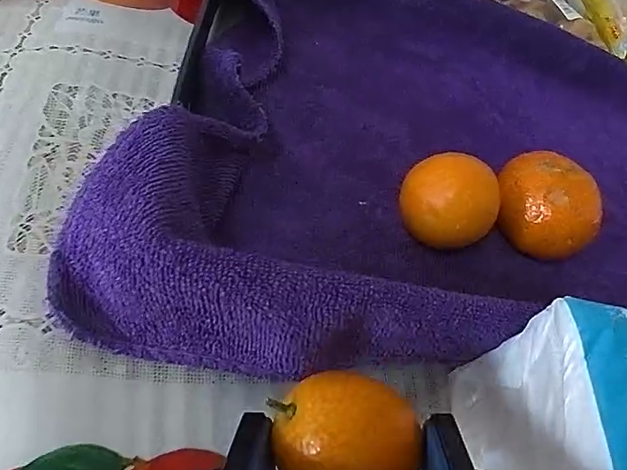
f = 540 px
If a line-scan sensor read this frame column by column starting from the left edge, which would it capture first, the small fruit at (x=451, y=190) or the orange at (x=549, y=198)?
the small fruit
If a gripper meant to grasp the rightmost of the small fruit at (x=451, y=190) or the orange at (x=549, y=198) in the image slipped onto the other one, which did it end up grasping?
the small fruit
